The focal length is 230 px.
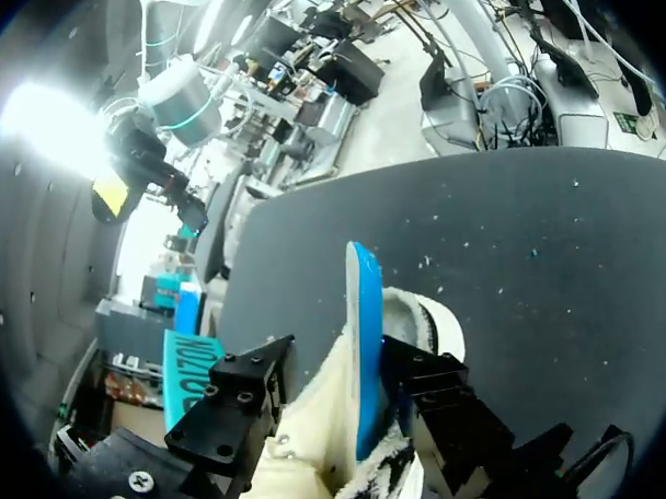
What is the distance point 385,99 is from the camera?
1.606 m

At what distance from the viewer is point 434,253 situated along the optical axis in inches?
6.79

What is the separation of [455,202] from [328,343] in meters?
0.185

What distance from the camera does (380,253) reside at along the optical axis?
0.217m

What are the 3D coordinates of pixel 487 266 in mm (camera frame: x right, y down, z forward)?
(108, 11, 135)

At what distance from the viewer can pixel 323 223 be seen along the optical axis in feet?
1.010

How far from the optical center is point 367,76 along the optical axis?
1.625m

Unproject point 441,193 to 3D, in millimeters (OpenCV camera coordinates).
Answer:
(94, -50, 182)

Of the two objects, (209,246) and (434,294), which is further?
(209,246)

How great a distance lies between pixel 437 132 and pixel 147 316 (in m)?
2.047

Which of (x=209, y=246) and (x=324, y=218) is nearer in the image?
(x=324, y=218)

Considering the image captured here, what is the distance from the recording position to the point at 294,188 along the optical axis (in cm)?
228.5

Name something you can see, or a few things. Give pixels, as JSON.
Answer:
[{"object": "blue insole", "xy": [363, 338]}]

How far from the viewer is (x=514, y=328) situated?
107mm

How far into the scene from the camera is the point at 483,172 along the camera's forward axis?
0.154 m

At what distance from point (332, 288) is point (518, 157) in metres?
0.228

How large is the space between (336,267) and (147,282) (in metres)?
1.830

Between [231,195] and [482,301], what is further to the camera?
[231,195]
